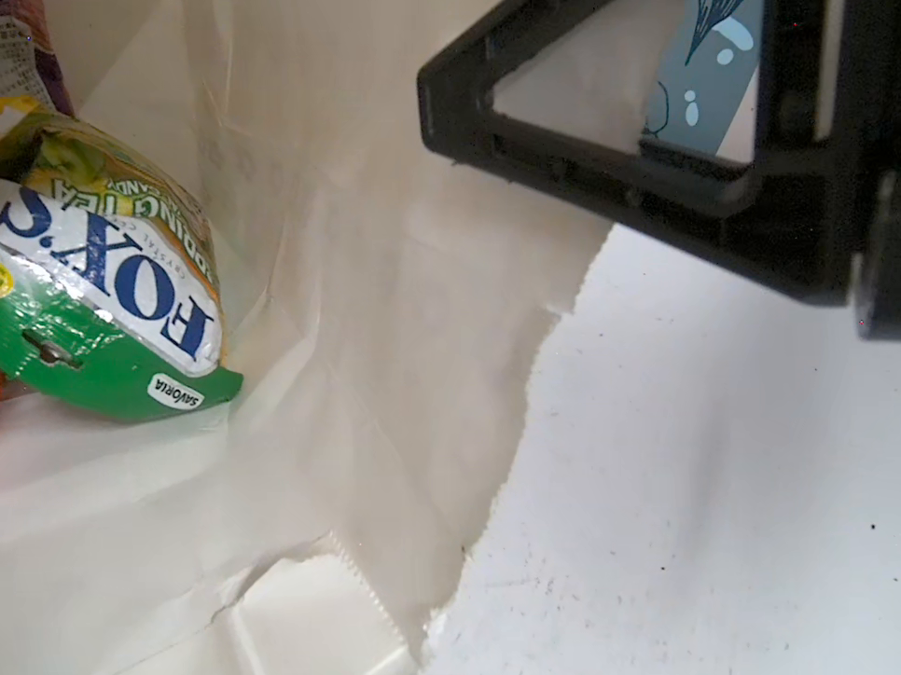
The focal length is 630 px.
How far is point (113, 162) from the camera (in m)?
0.218
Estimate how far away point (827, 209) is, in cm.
7.9
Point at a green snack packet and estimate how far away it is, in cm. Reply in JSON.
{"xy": [63, 264], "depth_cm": 19.3}
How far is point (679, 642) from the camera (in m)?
0.210
